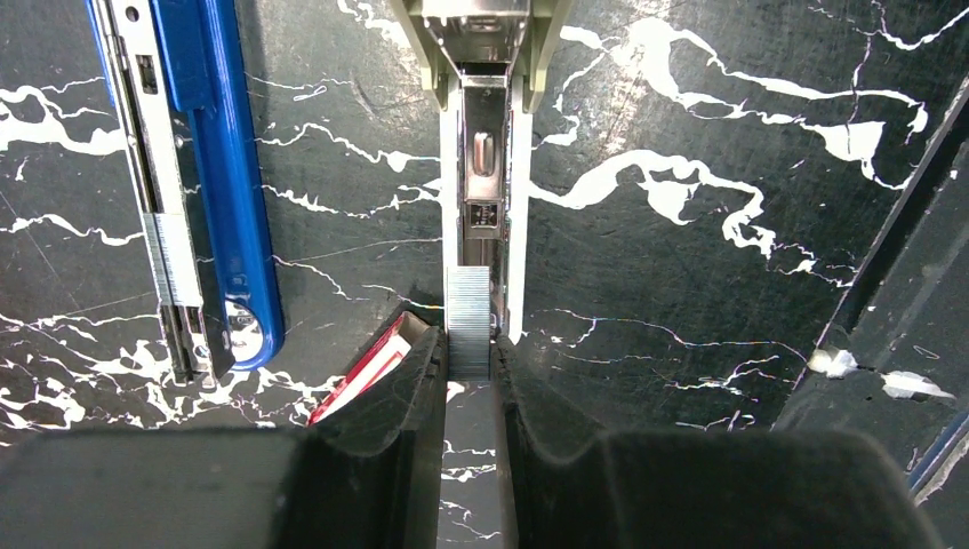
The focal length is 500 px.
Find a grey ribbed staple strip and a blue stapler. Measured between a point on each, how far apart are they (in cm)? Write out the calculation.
Grey ribbed staple strip: at (469, 279), depth ~ 13.9 cm
Blue stapler: at (169, 50), depth ~ 14.0 cm
Difference across the image ~ 10.8 cm
Depth difference = 14.0 - 13.9 = 0.1 cm
Distance = sqrt(difference across the image**2 + depth difference**2) = sqrt(10.8**2 + 0.1**2) = 10.8 cm
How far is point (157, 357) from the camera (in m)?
0.214
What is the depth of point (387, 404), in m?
0.089
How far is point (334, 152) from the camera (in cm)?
17.5
